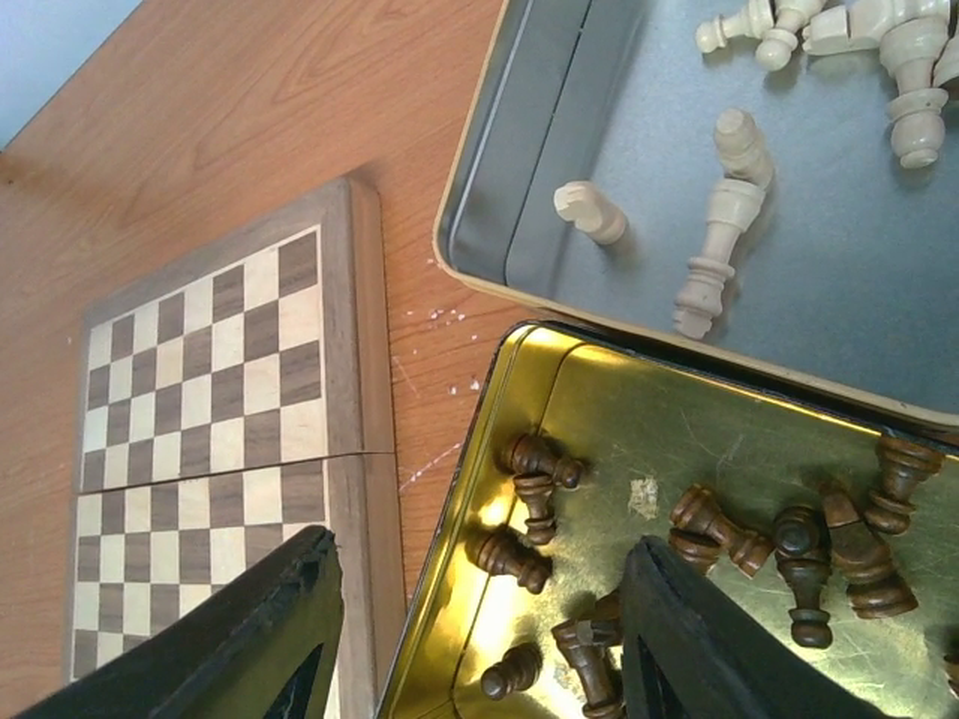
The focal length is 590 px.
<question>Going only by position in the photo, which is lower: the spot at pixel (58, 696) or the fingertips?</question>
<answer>the spot at pixel (58, 696)</answer>
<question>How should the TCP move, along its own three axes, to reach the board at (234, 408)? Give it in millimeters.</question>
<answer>left: 140 millimeters; down: 103 millimeters; forward: 203 millimeters</answer>
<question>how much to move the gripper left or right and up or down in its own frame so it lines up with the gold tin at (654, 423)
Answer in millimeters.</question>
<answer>right: 62 millimeters; down: 50 millimeters</answer>
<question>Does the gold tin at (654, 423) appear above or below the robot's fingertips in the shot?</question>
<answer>above</answer>
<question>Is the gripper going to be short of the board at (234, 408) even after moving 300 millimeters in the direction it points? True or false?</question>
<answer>false</answer>
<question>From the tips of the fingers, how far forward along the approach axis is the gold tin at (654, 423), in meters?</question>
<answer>0.113 meters</answer>
